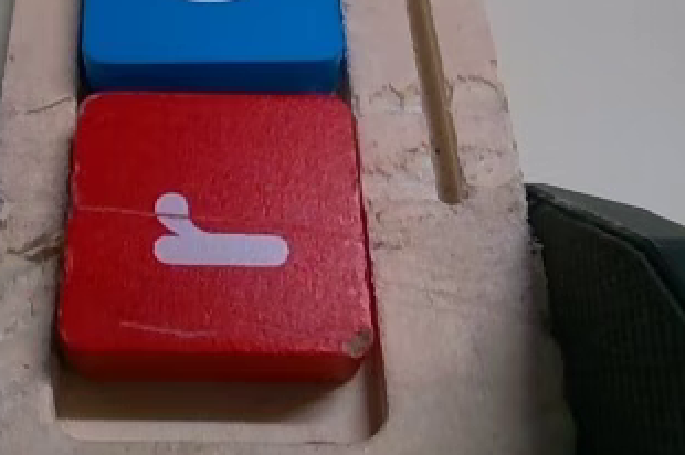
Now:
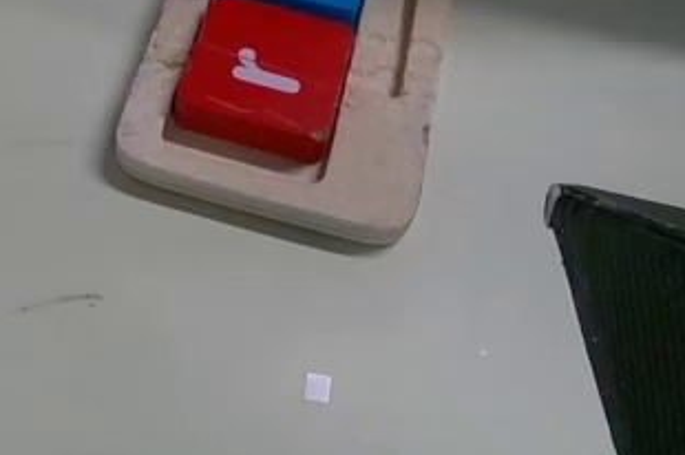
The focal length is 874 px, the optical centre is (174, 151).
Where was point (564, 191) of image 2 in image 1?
on the gripper
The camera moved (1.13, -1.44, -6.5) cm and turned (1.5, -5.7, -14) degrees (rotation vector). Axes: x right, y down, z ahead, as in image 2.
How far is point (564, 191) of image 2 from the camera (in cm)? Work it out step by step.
Match in image 1: it moves with the camera, so can't triangulate
Depth ≈ 9.8 cm
